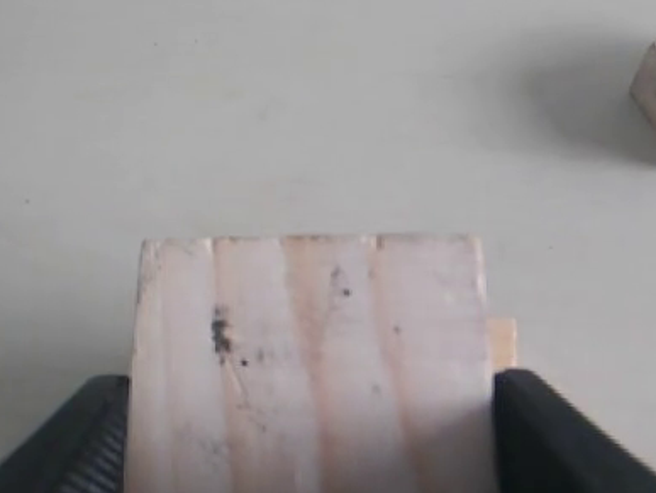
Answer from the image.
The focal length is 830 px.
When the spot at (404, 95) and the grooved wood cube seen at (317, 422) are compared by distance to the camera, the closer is the grooved wood cube seen at (317, 422).
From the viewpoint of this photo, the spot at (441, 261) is 4 inches away.
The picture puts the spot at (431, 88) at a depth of 14 inches.
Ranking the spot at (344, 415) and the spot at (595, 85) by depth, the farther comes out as the spot at (595, 85).
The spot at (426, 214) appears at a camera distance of 13 inches.
